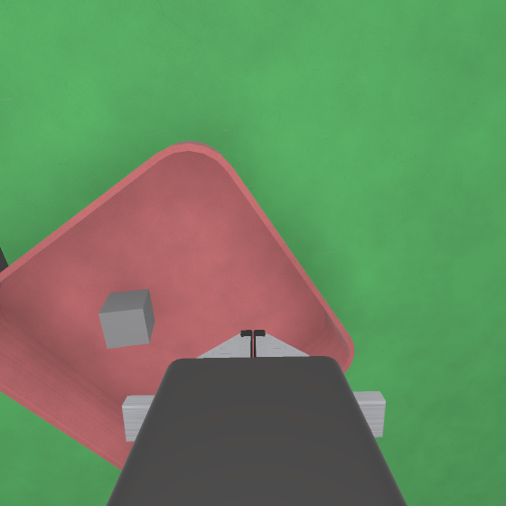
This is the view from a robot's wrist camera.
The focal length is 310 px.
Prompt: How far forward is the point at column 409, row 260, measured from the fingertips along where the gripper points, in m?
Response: 0.079m

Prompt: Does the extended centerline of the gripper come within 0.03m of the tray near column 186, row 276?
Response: nope

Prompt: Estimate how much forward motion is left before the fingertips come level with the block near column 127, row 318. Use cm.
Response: 2.4cm

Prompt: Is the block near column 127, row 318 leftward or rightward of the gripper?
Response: left

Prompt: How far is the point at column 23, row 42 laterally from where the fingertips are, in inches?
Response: 4.4in to the left

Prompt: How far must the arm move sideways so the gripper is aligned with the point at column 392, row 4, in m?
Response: 0.076m to the right

